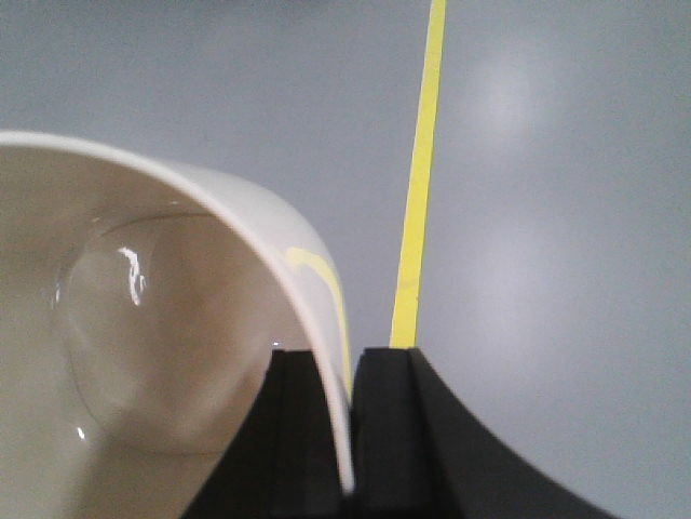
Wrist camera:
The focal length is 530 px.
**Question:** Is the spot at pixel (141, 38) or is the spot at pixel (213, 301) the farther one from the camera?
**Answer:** spot at pixel (141, 38)

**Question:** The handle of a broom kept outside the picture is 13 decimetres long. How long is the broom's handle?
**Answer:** The broom's handle is 13 decimetres long.

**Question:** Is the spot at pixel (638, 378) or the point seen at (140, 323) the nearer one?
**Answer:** point seen at (140, 323)

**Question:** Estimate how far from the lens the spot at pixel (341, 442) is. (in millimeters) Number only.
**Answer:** 89

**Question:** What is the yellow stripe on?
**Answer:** The smooth grey surface.

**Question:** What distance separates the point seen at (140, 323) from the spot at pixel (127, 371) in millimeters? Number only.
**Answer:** 17

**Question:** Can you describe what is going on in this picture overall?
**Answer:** A pale, round-rimmed container is seen close up beside the black jaws of a gripper. Behind them is a smooth grey surface with soft patches of reflected light and a yellow stripe running across it.

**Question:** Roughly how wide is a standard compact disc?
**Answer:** A standard compact disc is about 12 centimetres across.

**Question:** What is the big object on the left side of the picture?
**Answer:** It is a pale, cup-like container with a round open rim.

